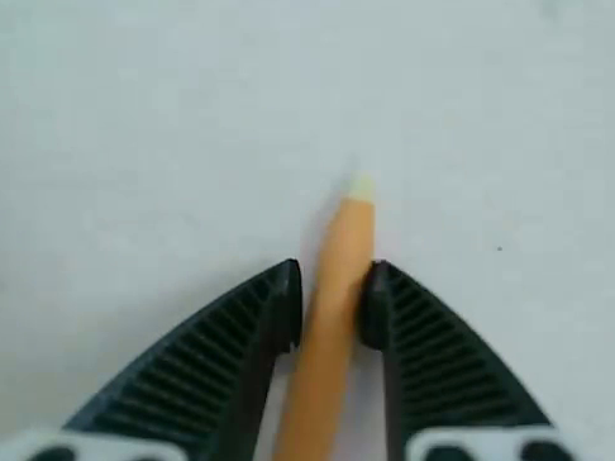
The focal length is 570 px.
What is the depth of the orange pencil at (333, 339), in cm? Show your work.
True size ≈ 1.1 cm
Endpoints: (304, 333), (352, 343)
Size in the image = √((352 - 304)² + (343 - 333)²) = 49 px
Distance = focal length · true size / size in the image = 570 · 1.1 / 49 = 12.8 cm
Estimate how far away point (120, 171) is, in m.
0.140
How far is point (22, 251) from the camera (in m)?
0.135
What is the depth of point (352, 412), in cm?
14.1
